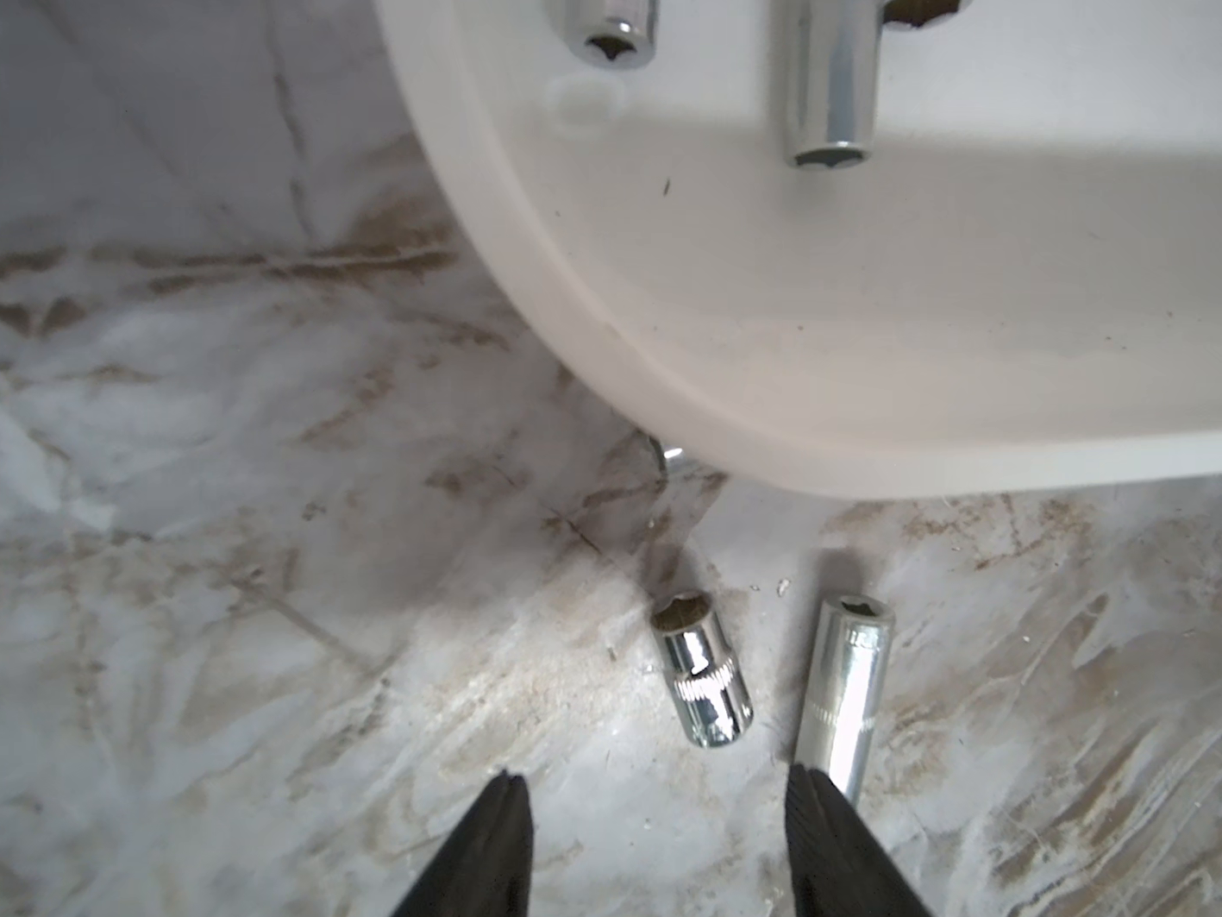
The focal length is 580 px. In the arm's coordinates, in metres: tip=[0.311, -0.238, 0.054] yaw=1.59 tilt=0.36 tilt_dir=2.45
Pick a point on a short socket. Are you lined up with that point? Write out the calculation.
Short socket: at (703, 673)
Going straight down, the gripper lands at: (620, 670)
Error right in the picture ≈ 0.015 m
Error up in the picture ≈ 0.005 m
Picture right, in the arm's axes = (cos(yaw), sin(yaw)) = (cos(1.59), sin(1.59)) = (-0.019, 1.000)
Picture up, in the arm's axes = (-sin(yaw), cos(yaw)) = (-1.000, -0.019)
Move = error right × picture right + error up × picture up = 0.015 × (-0.019, 1.000) + 0.005 × (-1.000, -0.019) = (-0.005, 0.015) m
Goal = tip + move = (0.311, -0.238) + (-0.005, 0.015) = (0.306, -0.223) m
Distance to move = √((-0.005)² + 0.015²) = 0.016 m
Lined up (within 0.02 m)? 0.016 < 0.02, so yes
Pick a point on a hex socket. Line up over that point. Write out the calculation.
Hex socket: at (858, 622)
Going straight down, the gripper lands at: (620, 670)
Error right in the picture ≈ 0.051 m
Error up in the picture ≈ 0.011 m
Picture right, in the arm's axes = (cos(yaw), sin(yaw)) = (cos(1.59), sin(1.59)) = (-0.019, 1.000)
Picture up, in the arm's axes = (-sin(yaw), cos(yaw)) = (-1.000, -0.019)
Move = error right × picture right + error up × picture up = 0.051 × (-0.019, 1.000) + 0.011 × (-1.000, -0.019) = (-0.012, 0.051) m
Goal = tip + move = (0.311, -0.238) + (-0.012, 0.051) = (0.299, -0.187) m
Distance to move = √((-0.012)² + 0.051²) = 0.052 m
Lined up to begin with (within 0.02 m)? 0.052 ≥ 0.02, so no
